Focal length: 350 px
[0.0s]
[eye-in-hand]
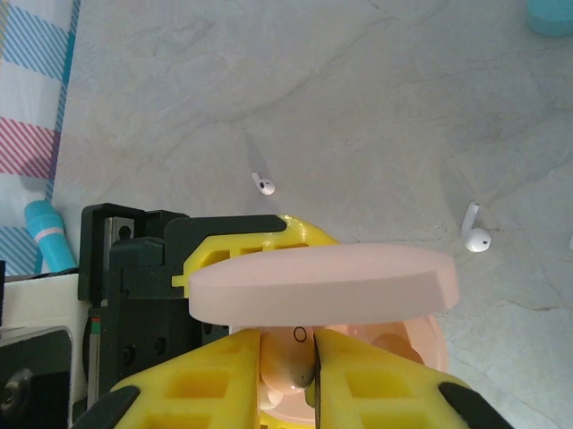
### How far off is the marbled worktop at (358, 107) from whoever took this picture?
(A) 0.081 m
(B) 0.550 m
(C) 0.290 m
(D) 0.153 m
(C) 0.290 m

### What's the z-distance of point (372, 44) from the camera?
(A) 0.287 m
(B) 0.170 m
(A) 0.287 m

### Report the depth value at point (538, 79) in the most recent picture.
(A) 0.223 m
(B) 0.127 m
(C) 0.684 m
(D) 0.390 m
(A) 0.223 m

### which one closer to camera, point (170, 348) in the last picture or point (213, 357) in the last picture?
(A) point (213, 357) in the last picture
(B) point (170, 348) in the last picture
(A) point (213, 357) in the last picture

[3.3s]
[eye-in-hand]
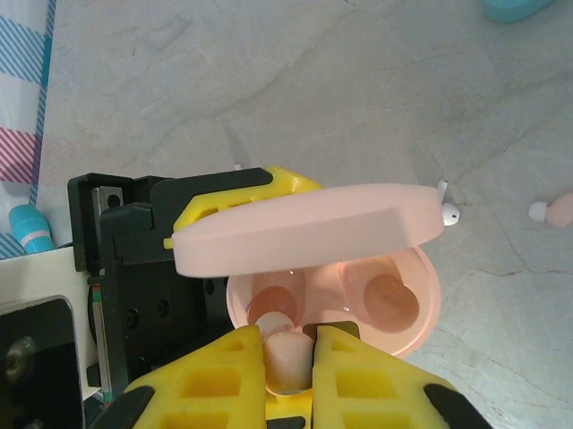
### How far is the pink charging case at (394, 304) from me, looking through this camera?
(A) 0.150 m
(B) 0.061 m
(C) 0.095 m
(C) 0.095 m

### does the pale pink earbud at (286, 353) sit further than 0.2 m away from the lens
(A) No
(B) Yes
(A) No

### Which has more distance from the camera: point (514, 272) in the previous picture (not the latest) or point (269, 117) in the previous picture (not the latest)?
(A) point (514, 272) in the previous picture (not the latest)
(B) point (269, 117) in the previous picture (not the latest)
(B) point (269, 117) in the previous picture (not the latest)

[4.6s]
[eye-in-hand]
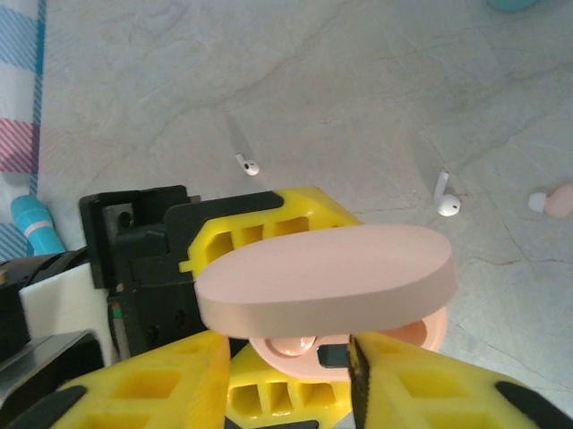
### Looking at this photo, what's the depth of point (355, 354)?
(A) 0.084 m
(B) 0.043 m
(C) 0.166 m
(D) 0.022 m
(A) 0.084 m

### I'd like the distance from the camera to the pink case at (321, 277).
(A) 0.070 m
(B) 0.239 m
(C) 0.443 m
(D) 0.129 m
(A) 0.070 m

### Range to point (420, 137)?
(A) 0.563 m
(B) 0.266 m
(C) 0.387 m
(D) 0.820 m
(B) 0.266 m

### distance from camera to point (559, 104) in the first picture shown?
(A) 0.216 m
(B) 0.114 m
(A) 0.216 m

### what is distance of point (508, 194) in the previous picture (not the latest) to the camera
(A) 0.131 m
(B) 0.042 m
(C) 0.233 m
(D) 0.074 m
(C) 0.233 m

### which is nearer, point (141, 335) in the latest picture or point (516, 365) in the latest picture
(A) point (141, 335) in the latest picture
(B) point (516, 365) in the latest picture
(A) point (141, 335) in the latest picture

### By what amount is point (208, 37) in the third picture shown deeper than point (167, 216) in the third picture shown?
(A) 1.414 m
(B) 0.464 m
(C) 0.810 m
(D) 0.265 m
(D) 0.265 m

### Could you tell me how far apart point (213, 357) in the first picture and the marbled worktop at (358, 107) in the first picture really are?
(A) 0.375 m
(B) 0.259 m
(B) 0.259 m

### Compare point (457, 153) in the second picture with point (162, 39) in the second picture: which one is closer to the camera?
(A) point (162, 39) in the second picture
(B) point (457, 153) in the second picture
(B) point (457, 153) in the second picture

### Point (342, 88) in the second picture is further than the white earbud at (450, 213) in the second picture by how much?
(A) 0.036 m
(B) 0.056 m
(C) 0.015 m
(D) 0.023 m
(B) 0.056 m

